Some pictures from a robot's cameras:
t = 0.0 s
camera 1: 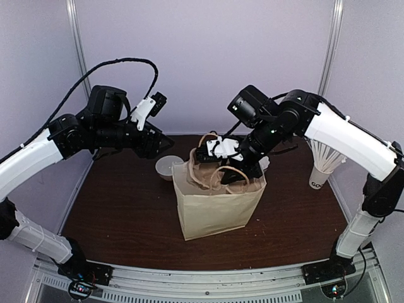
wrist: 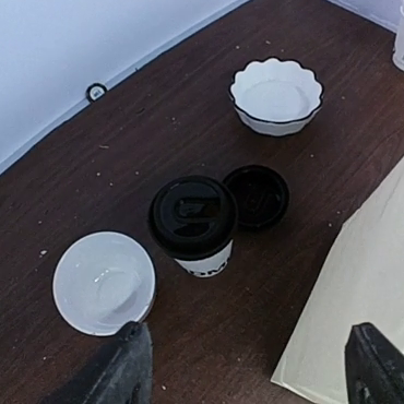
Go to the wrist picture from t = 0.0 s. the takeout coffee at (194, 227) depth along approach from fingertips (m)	0.206
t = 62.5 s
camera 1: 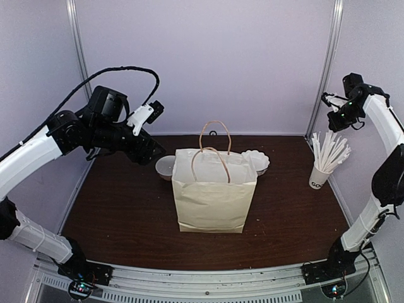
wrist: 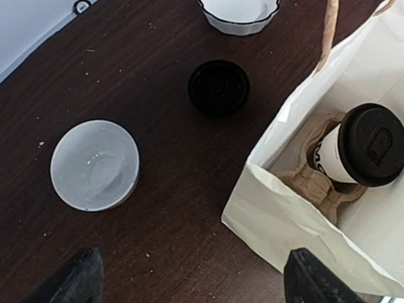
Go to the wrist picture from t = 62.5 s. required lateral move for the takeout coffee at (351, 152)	right
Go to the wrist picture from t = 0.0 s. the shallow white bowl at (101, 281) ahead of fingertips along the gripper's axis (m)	0.230
